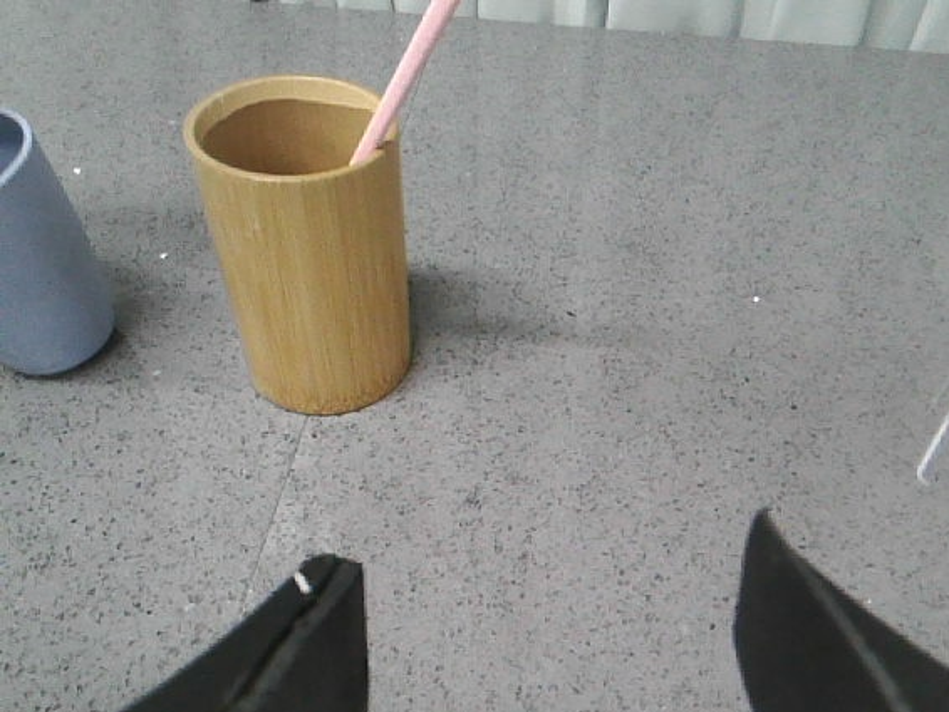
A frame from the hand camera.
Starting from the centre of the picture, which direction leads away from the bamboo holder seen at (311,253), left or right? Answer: right
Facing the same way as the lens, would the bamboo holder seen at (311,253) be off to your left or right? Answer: left
